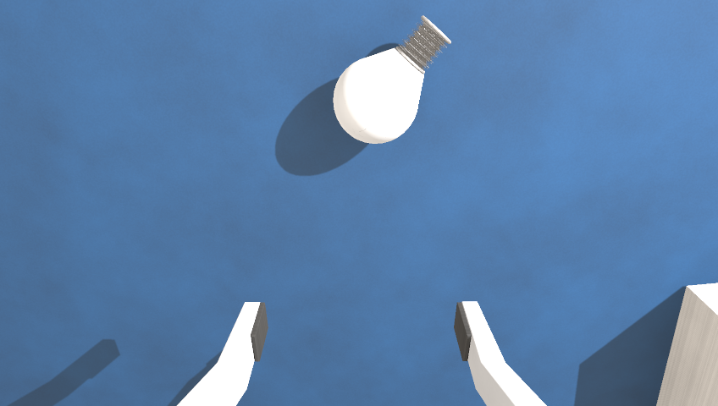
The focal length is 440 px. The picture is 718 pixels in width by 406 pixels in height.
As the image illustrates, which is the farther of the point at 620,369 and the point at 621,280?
the point at 620,369

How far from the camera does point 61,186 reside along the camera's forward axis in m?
0.24

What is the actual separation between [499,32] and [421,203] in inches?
3.61

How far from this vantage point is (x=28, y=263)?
10.21 inches

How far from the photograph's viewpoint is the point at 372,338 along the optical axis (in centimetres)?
28.2

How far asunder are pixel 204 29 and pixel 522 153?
165 mm

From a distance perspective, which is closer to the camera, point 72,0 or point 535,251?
point 72,0

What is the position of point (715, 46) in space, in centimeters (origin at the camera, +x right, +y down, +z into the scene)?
(16.3, -7.2, 20.2)

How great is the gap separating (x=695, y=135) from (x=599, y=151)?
47mm

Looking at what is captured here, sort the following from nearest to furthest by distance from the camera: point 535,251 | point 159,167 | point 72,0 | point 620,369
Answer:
point 72,0, point 159,167, point 535,251, point 620,369

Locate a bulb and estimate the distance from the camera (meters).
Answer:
[386, 87], 0.177 meters

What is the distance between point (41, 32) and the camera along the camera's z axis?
20.2 cm

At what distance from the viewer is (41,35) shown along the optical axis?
0.20 metres

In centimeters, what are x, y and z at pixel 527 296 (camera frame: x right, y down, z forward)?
(10.2, 5.6, 26.6)

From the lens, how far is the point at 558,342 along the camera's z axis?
0.926 ft

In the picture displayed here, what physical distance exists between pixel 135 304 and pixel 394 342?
0.535 feet

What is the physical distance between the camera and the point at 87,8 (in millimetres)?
197

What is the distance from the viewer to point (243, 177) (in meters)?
0.23
